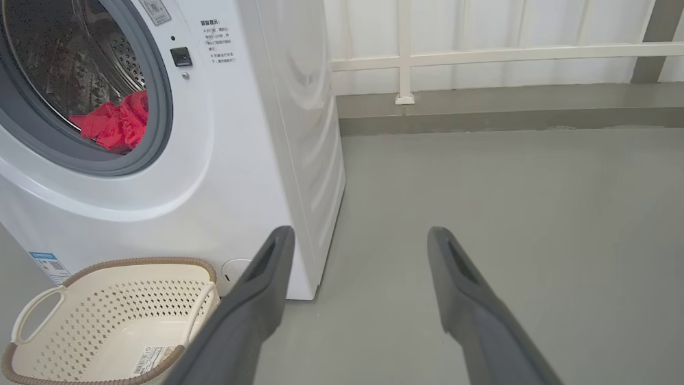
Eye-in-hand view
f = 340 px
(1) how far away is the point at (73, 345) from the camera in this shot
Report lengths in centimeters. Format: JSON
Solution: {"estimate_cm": 57.1}
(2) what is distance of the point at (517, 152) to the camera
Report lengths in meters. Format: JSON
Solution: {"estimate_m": 0.978}
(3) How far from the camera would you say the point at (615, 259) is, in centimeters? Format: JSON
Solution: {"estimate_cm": 61.6}
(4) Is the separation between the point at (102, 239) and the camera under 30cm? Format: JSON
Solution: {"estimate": false}
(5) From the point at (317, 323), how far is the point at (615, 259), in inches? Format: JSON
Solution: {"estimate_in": 22.4}
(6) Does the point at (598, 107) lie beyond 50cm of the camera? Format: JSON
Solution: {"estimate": true}
